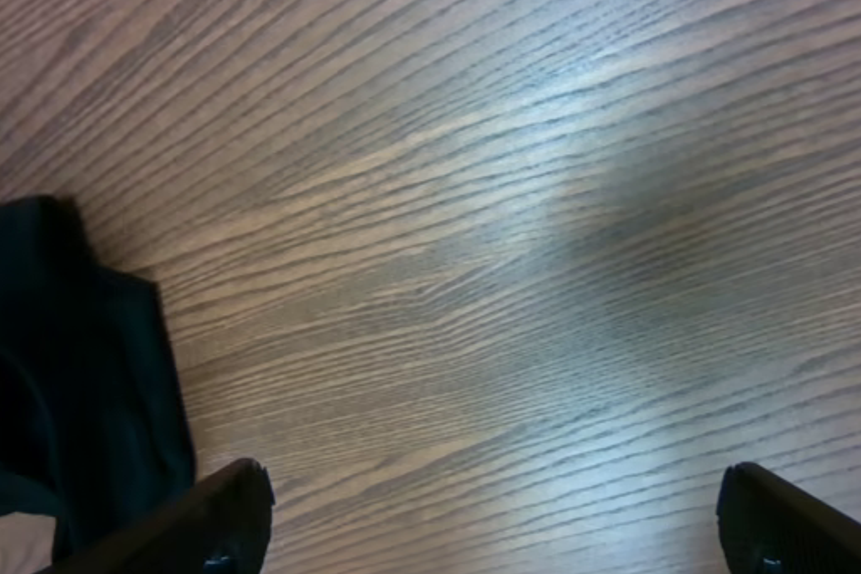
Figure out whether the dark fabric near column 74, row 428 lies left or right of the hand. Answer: left
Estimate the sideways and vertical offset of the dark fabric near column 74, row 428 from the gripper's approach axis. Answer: left by 0.252 meters and down by 0.138 meters
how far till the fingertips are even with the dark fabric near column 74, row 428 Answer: 0.186 meters
